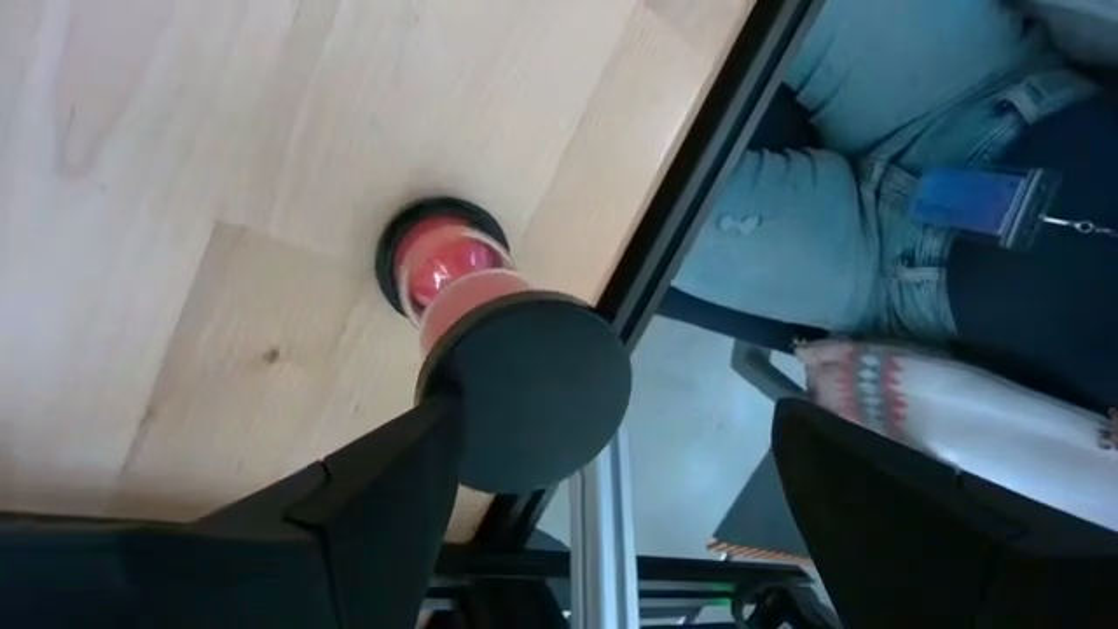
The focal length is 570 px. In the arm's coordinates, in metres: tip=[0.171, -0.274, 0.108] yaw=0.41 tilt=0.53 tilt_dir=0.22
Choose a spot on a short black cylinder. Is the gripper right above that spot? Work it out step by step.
Short black cylinder: at (521, 388)
Going straight down, the gripper lands at: (576, 382)
Error right in the picture ≈ -0.013 m
Error up in the picture ≈ 0.001 m
Picture right, in the arm's axes = (cos(yaw), sin(yaw)) = (cos(0.41), sin(0.41)) = (0.917, 0.399)
Picture up, in the arm's axes = (-sin(yaw), cos(yaw)) = (-0.399, 0.917)
Move = error right * picture right + error up * picture up = -0.013 * (0.917, 0.399) + 0.001 * (-0.399, 0.917) = (-0.012, -0.004) m
New position = tip + move = (0.171, -0.274) + (-0.012, -0.004) = (0.159, -0.278) m
Distance to move = sqrt((-0.012)^2 + (-0.004)^2) = 0.013 m
Lined up (within 0.02 m)? 0.013 < 0.02, so yes
